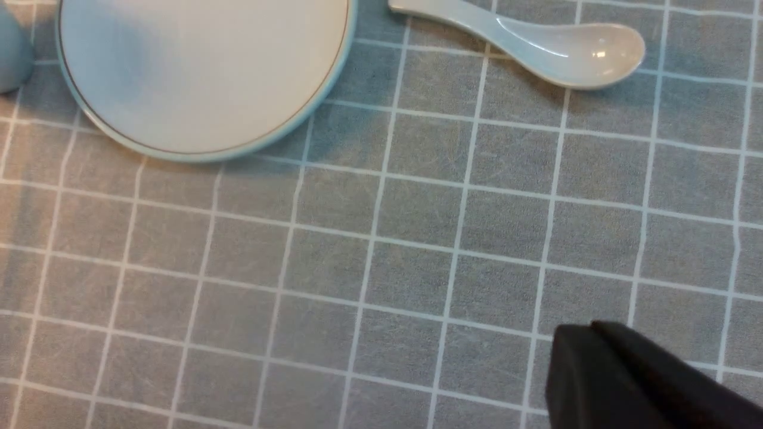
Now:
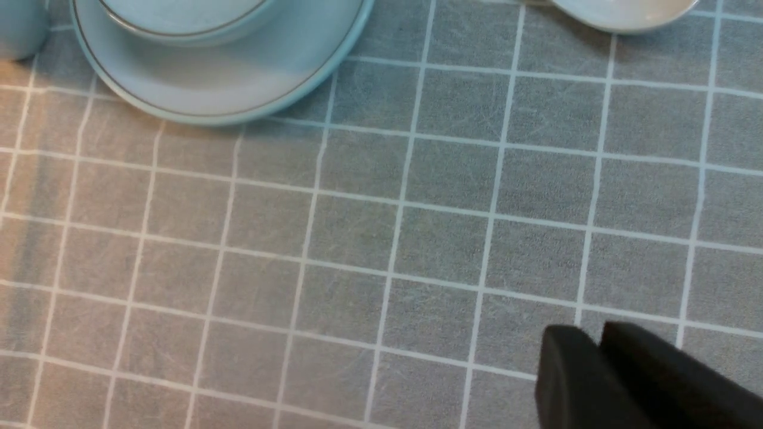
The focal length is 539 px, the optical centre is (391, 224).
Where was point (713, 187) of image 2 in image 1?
[654, 230]
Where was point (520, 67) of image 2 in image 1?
[482, 115]
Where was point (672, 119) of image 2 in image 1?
[618, 166]
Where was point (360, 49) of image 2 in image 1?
[336, 93]
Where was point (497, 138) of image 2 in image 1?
[461, 180]
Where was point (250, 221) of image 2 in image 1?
[228, 253]
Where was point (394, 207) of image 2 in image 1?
[366, 242]
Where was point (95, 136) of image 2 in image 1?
[78, 168]
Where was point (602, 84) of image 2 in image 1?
[556, 133]
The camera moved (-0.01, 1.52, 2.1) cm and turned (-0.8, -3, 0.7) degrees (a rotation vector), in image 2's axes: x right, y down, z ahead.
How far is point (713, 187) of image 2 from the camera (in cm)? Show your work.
Same point in image 1: (654, 230)
Lens distortion: small
Without the rotation = (654, 230) rotated by (0.8, 3, -0.7) degrees = (690, 219)
Parallax in y = 219 - 187 = 32 px
Pixels from centre = 219 - 224 = -5 px
Depth = (focal length · move down - pixels from centre · move ahead) / parallax = (539 · 1.52 - (-5) · 2.1) / 32 = (819.28 - (-10.5)) / 32 = 829.78 / 32 = 25.9 cm
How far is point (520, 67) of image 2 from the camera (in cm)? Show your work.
Same point in image 1: (482, 115)
Lens distortion: small
Without the rotation = (482, 115) rotated by (0.8, 3, -0.7) degrees = (510, 105)
Parallax in y = 105 - 67 = 38 px
Pixels from centre = 105 - 224 = -119 px
Depth = (focal length · move down - pixels from centre · move ahead) / parallax = (539 · 1.52 - (-119) · 2.1) / 38 = (819.28 - (-249.9)) / 38 = 1069.18 / 38 = 28.1 cm
